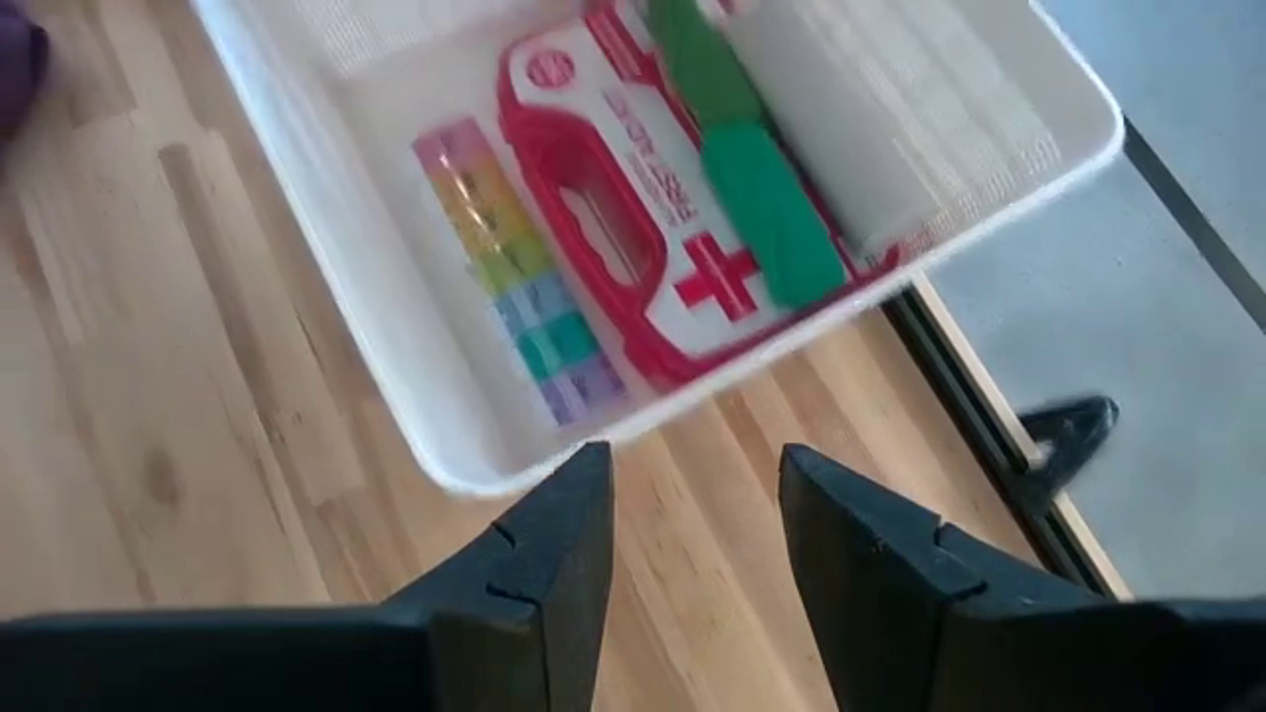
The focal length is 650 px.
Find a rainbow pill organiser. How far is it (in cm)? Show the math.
Location: (503, 258)
Edge pixels: (485, 287), (546, 253)
Apparent size = √((546 - 485)² + (287 - 253)²) = 70 px
Actual size ≈ 4.6 cm
Distance = focal length × actual size / apparent size = 650 × 4.6 / 70 = 42.7 cm
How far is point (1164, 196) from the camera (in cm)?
154.8
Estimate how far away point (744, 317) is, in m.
0.365
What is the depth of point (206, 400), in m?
0.408
